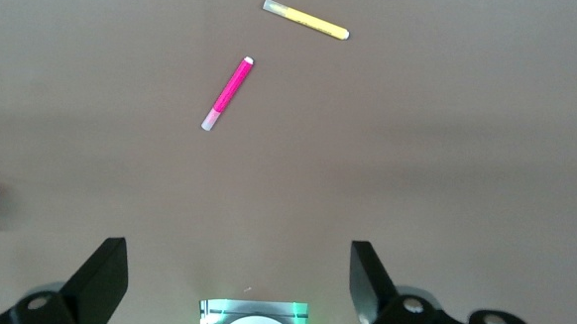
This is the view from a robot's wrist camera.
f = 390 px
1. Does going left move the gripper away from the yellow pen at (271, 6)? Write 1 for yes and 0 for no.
1
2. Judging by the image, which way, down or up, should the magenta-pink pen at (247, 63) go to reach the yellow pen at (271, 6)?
up
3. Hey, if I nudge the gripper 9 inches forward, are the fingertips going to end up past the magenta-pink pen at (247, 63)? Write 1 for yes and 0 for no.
0
